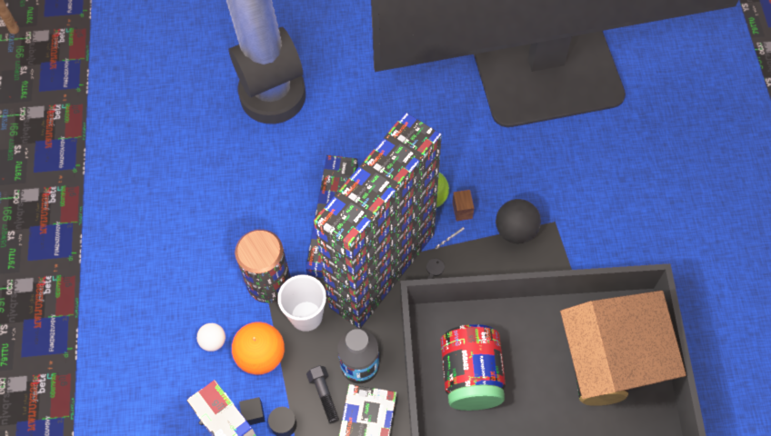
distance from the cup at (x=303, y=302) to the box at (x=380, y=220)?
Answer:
~0.29 m
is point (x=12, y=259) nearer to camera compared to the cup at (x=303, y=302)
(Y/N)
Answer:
N
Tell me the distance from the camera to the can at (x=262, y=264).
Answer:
~1.35 m
